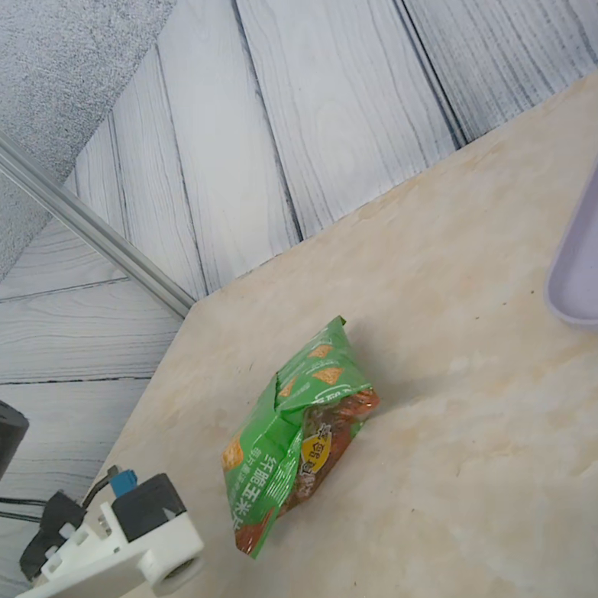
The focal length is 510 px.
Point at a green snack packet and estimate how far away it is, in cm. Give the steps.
Pixel: (316, 402)
Edge pixels: (233, 517), (352, 354)
Size in the image = √((352 - 233)² + (517 - 354)²) = 202 px
Actual size ≈ 11.0 cm
Depth = focal length × actual size / size in the image = 510 × 11.0 / 202 = 27.8 cm
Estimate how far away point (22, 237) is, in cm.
78.7
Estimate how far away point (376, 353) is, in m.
0.353
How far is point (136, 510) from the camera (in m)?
0.237
